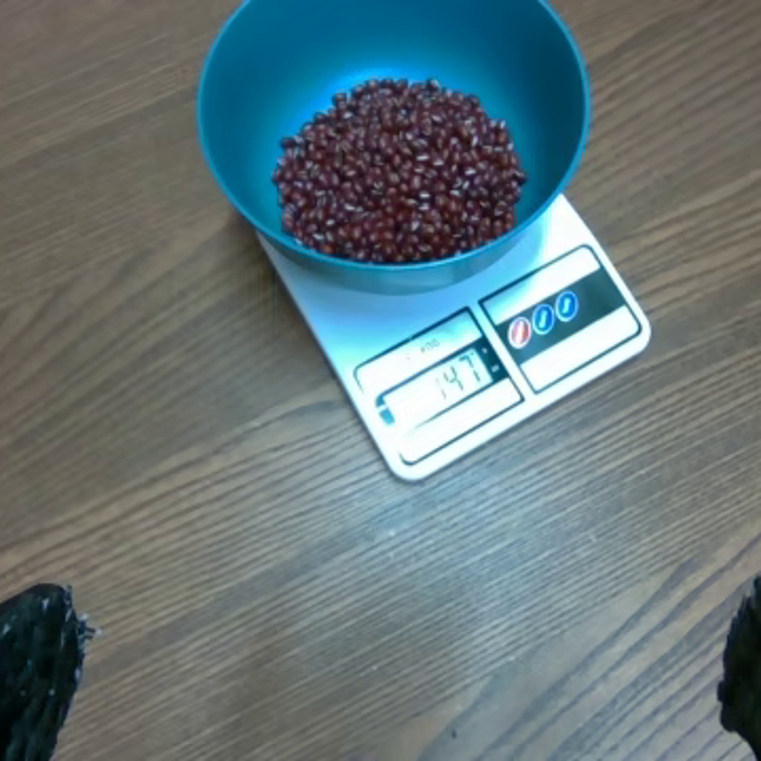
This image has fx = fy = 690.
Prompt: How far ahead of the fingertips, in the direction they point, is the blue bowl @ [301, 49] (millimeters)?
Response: About 308 millimeters, forward only.

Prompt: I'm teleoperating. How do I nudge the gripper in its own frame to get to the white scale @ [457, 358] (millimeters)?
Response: Move the gripper 21 millimeters right, 69 millimeters down and 245 millimeters forward.

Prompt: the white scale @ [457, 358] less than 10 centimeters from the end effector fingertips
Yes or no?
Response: No

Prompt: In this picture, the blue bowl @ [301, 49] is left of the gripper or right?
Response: Left, as far as I can tell.

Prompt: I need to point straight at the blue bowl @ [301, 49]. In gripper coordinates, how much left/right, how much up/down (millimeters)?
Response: Aligning the claw with the blue bowl @ [301, 49] in the gripper frame takes 57 millimeters left and 71 millimeters up.

